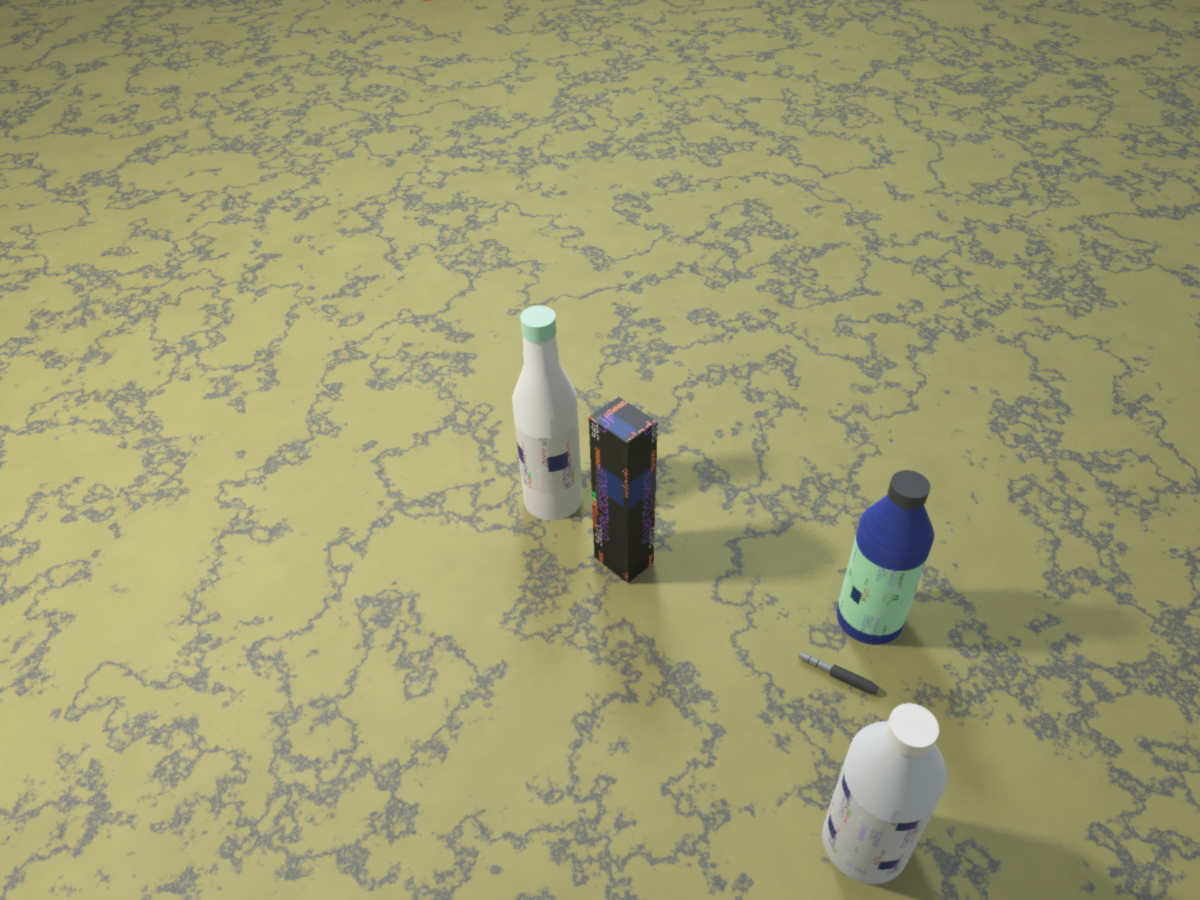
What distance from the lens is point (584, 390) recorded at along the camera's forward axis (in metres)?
1.09

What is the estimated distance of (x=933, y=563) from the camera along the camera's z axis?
90.0cm

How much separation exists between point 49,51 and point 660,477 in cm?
162.8

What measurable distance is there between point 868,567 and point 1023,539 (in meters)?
0.24

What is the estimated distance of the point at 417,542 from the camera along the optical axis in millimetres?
932

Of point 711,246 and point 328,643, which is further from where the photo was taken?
point 711,246

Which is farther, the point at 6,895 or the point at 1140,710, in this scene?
the point at 1140,710

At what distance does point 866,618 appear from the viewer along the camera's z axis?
0.81 metres

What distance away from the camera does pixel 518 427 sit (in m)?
0.88

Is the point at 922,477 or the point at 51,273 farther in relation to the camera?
the point at 51,273

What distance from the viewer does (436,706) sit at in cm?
80.3

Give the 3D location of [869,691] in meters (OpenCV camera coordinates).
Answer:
(0.228, 0.204, 0.797)

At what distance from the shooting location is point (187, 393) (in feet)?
3.61

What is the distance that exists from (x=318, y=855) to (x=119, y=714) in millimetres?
230

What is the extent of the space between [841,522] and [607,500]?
258mm

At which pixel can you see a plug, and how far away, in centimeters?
(842,674), 80.5 centimeters

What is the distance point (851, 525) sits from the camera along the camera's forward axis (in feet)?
3.07

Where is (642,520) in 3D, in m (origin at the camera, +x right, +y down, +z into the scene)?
(0.038, 0.063, 0.846)
